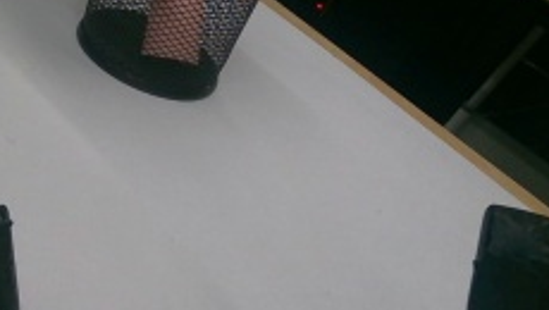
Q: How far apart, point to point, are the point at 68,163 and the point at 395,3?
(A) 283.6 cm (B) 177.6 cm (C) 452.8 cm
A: B
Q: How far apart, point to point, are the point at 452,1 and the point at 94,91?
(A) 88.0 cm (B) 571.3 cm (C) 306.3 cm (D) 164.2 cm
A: D
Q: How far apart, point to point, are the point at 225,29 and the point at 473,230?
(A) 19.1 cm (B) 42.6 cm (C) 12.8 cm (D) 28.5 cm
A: A
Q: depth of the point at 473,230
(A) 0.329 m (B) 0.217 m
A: A
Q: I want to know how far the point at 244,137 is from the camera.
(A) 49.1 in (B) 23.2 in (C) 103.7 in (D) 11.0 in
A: D
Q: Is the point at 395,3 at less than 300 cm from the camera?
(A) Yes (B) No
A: A
